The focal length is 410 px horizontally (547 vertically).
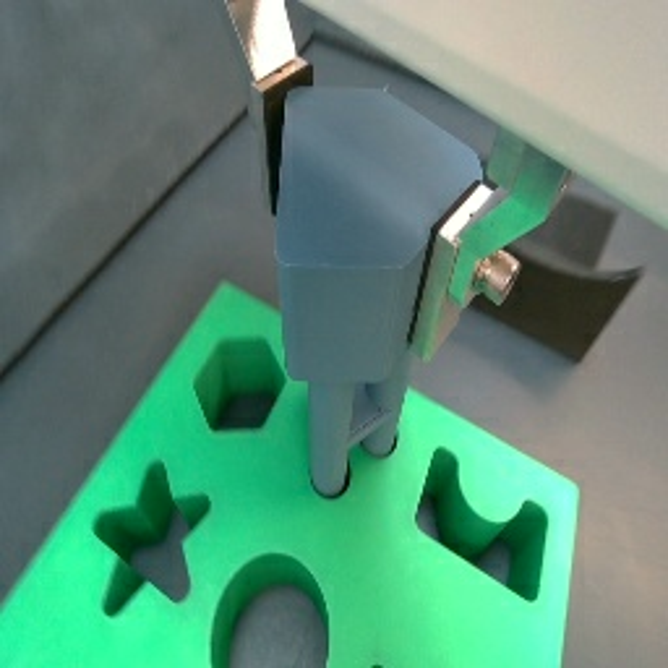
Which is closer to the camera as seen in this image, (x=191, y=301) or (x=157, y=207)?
(x=191, y=301)

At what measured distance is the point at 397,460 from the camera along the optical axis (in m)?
0.216

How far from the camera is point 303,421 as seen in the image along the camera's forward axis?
0.225 metres

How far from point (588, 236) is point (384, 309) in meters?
0.305

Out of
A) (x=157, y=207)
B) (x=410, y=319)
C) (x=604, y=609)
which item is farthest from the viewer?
(x=157, y=207)

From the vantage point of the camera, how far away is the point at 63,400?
0.284 m

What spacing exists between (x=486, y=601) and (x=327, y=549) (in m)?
0.075

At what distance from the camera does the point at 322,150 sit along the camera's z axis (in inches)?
5.19

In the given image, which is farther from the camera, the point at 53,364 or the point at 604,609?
the point at 53,364

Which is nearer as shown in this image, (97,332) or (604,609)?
(604,609)

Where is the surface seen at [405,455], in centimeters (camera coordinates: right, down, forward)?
(4.2, 4.7, 21.8)

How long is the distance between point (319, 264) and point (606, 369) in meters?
0.290

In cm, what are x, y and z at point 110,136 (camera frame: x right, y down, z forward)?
(-18.5, -12.9, 34.8)

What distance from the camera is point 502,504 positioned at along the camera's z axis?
207 millimetres

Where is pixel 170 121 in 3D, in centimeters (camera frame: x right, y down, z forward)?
(-15.1, -15.8, 39.6)

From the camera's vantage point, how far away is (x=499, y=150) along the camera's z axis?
97mm

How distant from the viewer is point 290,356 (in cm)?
13.1

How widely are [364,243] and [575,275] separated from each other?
0.727 feet

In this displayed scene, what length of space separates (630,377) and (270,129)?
11.83 inches

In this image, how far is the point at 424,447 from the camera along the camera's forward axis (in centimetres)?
22.0

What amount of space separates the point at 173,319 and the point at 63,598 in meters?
0.169

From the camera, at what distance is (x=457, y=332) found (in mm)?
317

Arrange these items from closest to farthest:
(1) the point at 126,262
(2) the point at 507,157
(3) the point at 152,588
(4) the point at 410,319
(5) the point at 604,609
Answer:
(2) the point at 507,157
(4) the point at 410,319
(3) the point at 152,588
(5) the point at 604,609
(1) the point at 126,262
